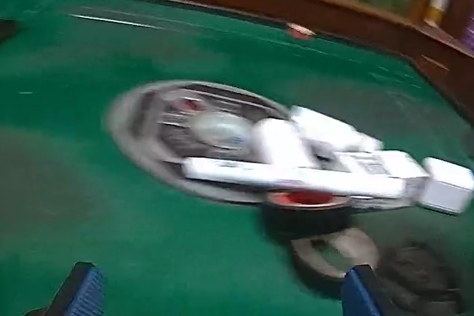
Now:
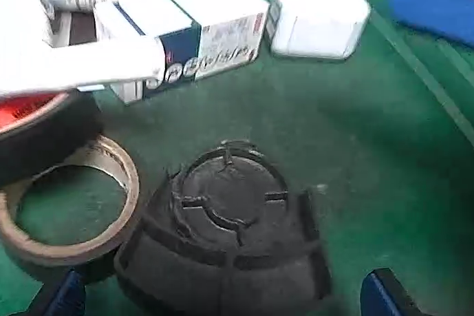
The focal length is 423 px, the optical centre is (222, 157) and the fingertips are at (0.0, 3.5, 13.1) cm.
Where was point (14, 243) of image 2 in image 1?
[317, 269]
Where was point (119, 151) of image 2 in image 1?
[363, 237]
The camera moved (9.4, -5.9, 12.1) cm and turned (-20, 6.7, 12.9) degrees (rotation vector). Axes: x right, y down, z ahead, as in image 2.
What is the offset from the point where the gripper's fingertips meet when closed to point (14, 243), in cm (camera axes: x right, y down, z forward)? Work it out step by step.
Same point in image 1: (317, 269)
Lens distortion: too large to triangulate
Depth: about 12.2 cm
Right of the camera: about -6.7 cm
Down from the camera: about 2.7 cm
From the fingertips = (right, down, depth) - fingertips = (-6.7, 2.7, 12.2) - (0.0, 3.5, 13.1) = (-6.7, -0.8, -0.9) cm
Between the fingers? no
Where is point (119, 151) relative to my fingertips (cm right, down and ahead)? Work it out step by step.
Same point in image 1: (363, 237)
Lens distortion: too large to triangulate
Depth: about 15.0 cm
Right of the camera = (x - centre x) * depth / focal length = (119 - 222) * 15.0 / 423 = -3.7 cm
Down from the camera = (y - centre y) * depth / focal length = (151 - 157) * 15.0 / 423 = -0.2 cm
From the fingertips = (right, down, depth) - fingertips = (-3.7, -0.2, 15.0) - (0.0, 3.5, 13.1) = (-3.7, -3.7, 1.9) cm
Between the fingers? no
